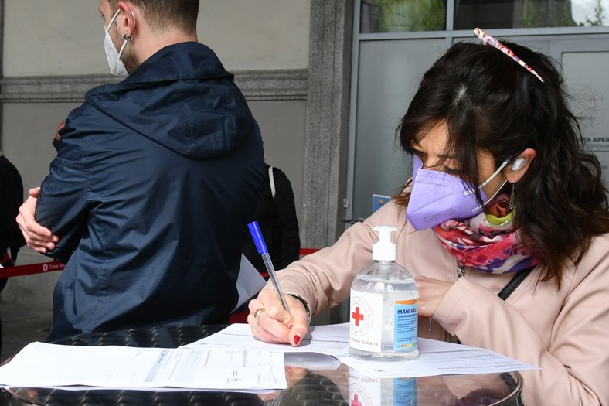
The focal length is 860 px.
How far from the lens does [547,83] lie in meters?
1.65

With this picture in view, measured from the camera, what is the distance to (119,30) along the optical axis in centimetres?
220

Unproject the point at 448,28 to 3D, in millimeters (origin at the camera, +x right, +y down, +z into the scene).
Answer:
(1240, -1512, 7604)

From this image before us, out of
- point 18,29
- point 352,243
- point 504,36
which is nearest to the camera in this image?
point 352,243

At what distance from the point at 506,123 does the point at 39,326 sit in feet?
22.8

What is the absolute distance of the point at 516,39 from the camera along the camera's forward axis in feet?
24.5

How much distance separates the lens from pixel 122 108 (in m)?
1.98

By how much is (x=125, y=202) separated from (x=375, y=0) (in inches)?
246

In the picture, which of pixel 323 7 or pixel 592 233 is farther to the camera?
pixel 323 7

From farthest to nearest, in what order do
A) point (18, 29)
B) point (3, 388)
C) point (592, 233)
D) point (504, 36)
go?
point (18, 29) > point (504, 36) > point (592, 233) > point (3, 388)

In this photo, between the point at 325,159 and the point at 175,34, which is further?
the point at 325,159

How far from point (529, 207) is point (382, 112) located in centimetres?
622

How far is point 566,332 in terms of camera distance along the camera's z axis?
152 centimetres

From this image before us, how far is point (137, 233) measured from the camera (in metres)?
1.95

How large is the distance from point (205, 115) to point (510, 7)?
6.03m

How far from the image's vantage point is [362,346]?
148 cm

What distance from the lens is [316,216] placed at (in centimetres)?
757

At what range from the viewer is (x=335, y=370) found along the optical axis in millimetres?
1429

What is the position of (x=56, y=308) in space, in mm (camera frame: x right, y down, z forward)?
(-616, 260, 2083)

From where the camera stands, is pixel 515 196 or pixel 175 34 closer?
pixel 515 196

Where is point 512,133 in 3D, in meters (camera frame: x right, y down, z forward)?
(0.38, -0.13, 1.61)

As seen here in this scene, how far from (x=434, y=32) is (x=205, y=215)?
5.92m

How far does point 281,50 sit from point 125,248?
5.99m
